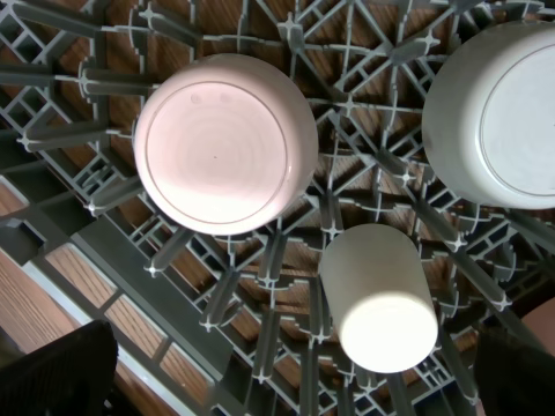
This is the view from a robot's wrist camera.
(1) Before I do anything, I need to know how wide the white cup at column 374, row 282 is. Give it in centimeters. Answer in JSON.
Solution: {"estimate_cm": 6.1}
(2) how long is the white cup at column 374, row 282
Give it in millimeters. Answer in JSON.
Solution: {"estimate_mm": 98}
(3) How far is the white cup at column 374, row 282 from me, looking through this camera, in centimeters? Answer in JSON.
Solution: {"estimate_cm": 21.6}
